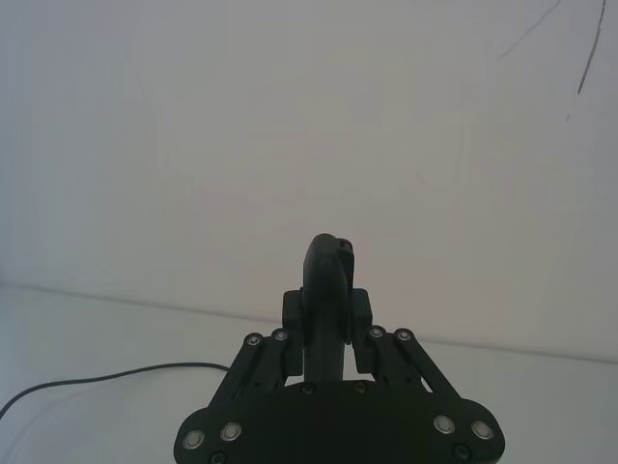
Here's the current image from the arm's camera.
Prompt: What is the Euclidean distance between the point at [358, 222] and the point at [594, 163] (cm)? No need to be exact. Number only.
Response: 26

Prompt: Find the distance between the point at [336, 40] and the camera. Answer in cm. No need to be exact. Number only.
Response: 41

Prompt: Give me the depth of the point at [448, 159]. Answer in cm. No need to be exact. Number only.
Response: 42

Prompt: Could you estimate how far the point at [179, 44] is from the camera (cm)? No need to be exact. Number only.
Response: 45

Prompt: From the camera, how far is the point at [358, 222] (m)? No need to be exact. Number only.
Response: 0.48

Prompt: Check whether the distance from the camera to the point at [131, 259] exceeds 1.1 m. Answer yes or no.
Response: no

